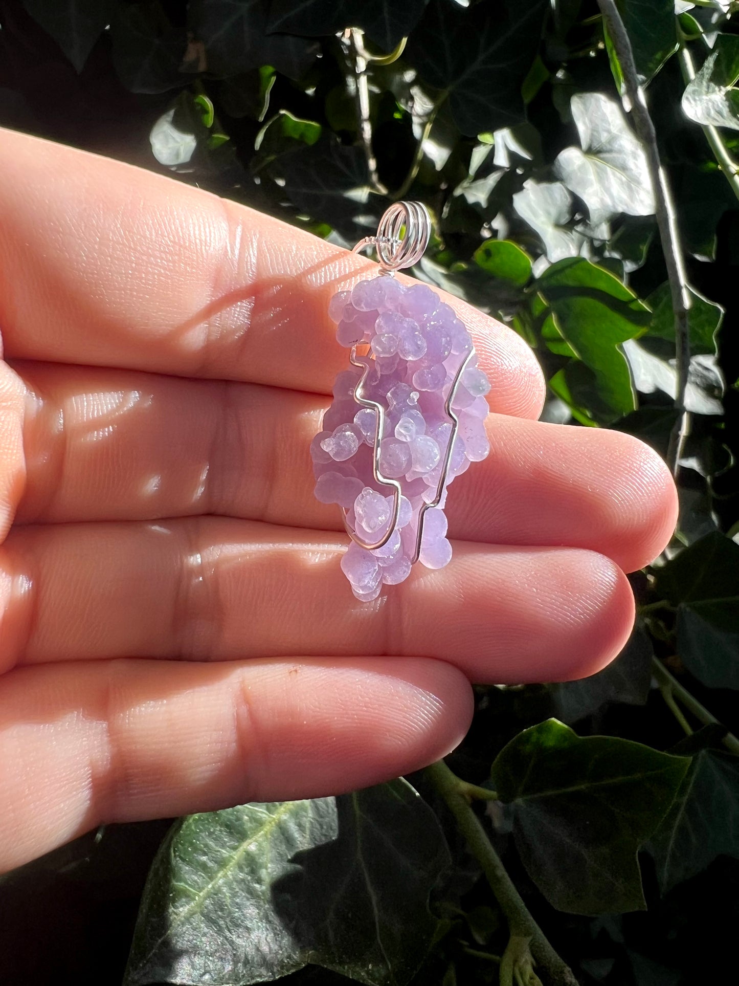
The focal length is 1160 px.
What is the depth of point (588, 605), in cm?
13.5
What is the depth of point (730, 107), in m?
0.146
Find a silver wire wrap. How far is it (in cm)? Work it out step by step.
Pixel: (388, 264)
Edge pixels: (403, 202), (412, 563)
Span in pixels = sqrt((412 - 403)**2 + (563 - 202)**2) = 361 px
True span ~ 4.3 cm
Depth = focal length * true span / span in pixels = 1160 * 4.3 / 361 = 13.8 cm
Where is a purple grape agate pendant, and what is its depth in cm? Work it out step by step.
Pixel: (399, 412)
Edge pixels: (373, 598), (408, 202)
Span in pixels = sqrt((408 - 373)**2 + (598 - 202)**2) = 398 px
True span ~ 4.6 cm
Depth = focal length * true span / span in pixels = 1160 * 4.6 / 398 = 13.4 cm
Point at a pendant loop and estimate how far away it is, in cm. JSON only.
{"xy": [392, 238], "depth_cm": 14.1}
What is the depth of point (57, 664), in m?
0.132
